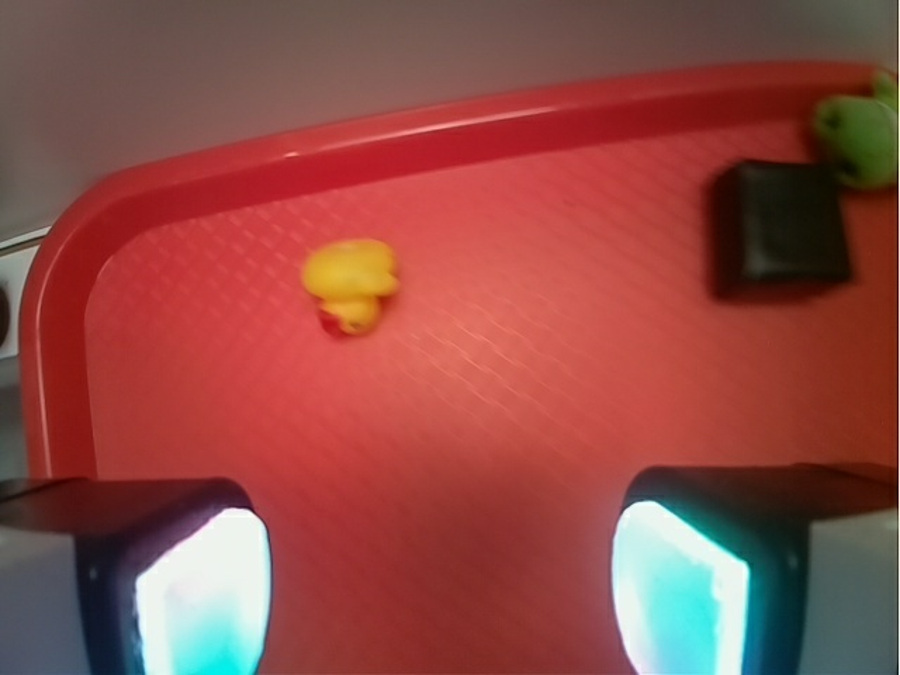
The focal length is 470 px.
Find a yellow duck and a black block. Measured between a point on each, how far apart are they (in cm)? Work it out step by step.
Yellow duck: at (350, 283), depth ≈ 15.2 cm
Black block: at (781, 225), depth ≈ 14.9 cm
Gap in the image plane ≈ 14.7 cm
Depth gap = 15.2 - 14.9 = 0.3 cm
Total distance = sqrt(gap in the image plane^2 + depth gap^2) = sqrt(14.7^2 + 0.3^2) = 14.7 cm
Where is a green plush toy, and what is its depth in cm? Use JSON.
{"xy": [858, 134], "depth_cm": 15.5}
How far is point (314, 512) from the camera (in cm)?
16.7
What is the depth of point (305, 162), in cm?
17.1
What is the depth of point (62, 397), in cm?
16.4
